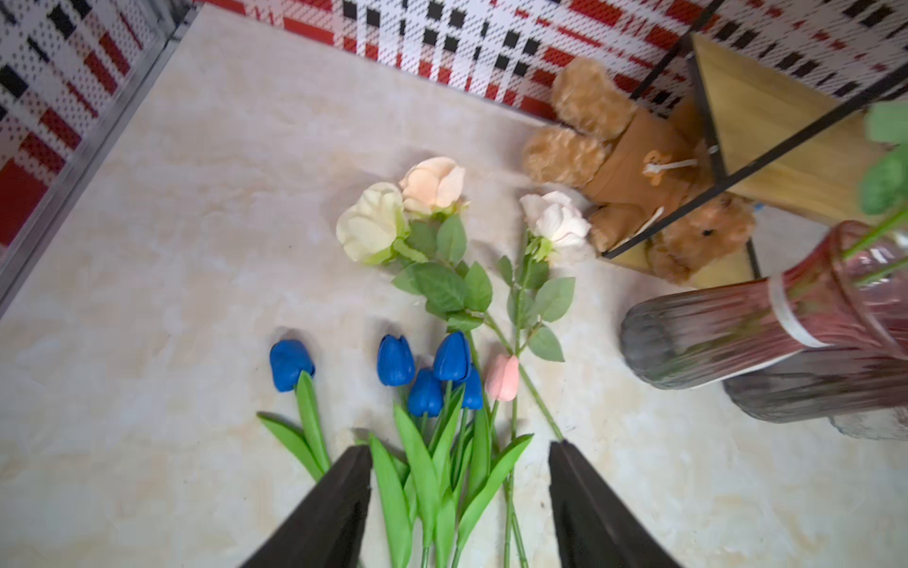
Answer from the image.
What's the horizontal offset of the pink tulip at pixel 502,381 from the tool tip in this view?
right 4 cm
What's the planar correction from the current tool axis to the plush toy at pixel 625,156?
right 20 cm, then up 4 cm
Guess how far the plush toy at pixel 625,156 is from the lens.
~39 cm
How far does the arm still need to advance before the fingertips are even with the pink tulip at pixel 502,381?
~18 cm
